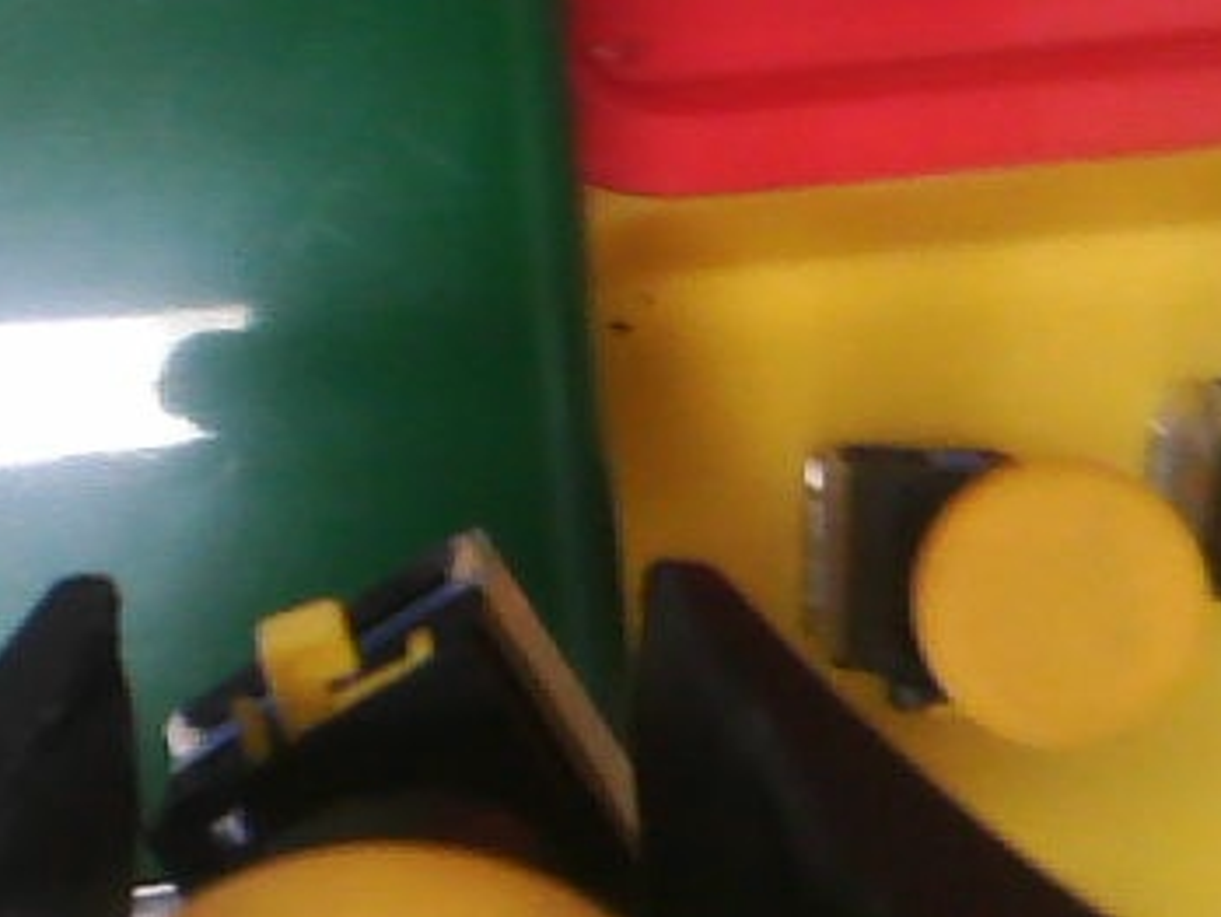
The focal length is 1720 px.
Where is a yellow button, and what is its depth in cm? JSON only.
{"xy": [1061, 589], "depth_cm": 22.7}
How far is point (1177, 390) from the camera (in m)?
0.306
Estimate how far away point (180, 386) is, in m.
0.233
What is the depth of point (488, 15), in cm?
23.8
